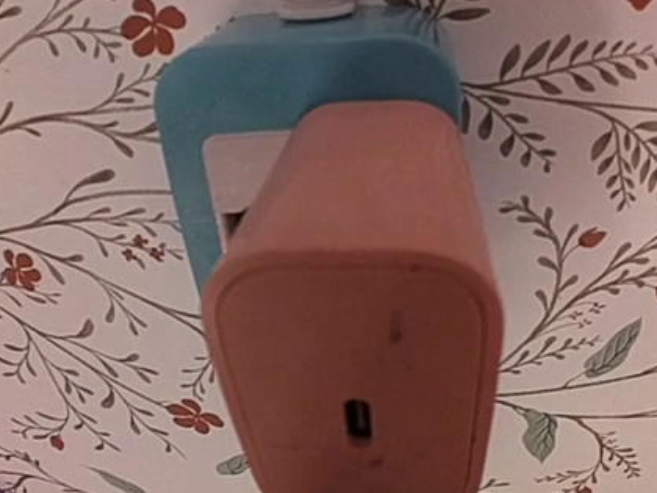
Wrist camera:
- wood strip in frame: 0
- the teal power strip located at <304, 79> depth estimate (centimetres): 7.6
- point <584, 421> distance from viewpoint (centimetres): 15.2
